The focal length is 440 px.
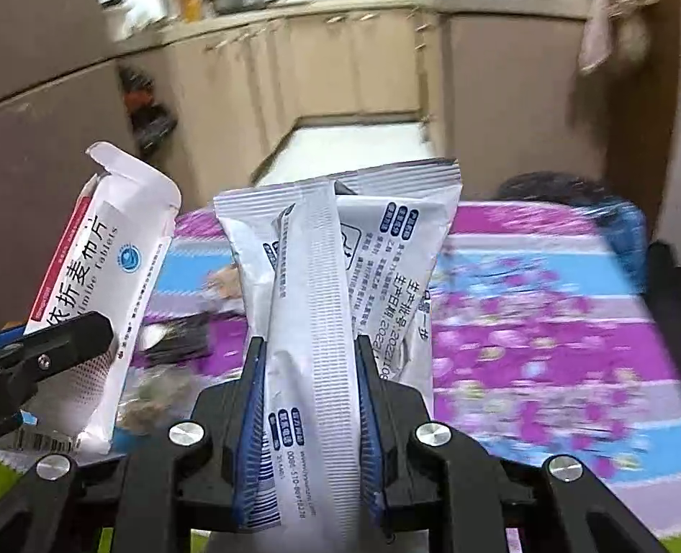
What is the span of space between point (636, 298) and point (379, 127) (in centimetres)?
238.6

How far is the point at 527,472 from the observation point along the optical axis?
7.3 centimetres

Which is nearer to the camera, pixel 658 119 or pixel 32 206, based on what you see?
pixel 32 206

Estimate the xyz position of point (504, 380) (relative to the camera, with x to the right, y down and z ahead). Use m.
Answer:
(0.129, 0.083, 0.327)

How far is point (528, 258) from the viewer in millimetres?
454

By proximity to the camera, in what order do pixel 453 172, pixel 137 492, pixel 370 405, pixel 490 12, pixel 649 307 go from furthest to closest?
pixel 490 12, pixel 649 307, pixel 453 172, pixel 370 405, pixel 137 492

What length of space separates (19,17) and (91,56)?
21.2 centimetres

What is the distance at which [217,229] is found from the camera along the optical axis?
0.57 metres

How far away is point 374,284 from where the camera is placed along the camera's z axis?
138 mm

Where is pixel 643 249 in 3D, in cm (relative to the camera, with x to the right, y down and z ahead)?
(65.6, -4.1, 79.3)

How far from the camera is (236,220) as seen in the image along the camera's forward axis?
0.15 metres

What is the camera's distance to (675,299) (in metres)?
0.82

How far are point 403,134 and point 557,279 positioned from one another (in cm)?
219.4

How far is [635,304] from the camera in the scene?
0.37 meters

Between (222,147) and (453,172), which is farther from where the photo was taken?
(222,147)

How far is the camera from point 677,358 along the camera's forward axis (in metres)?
0.68

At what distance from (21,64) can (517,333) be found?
0.81 metres
